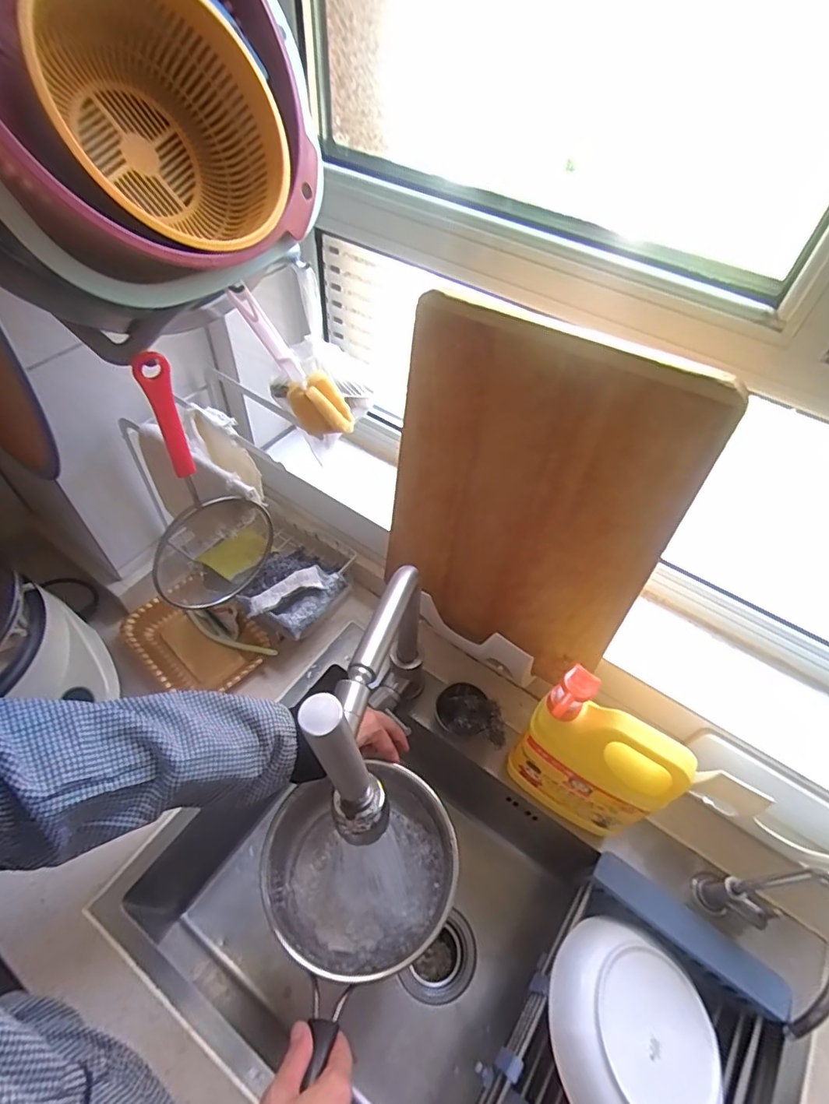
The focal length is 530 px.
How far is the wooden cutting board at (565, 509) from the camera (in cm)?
55.3
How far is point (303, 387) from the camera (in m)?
0.507
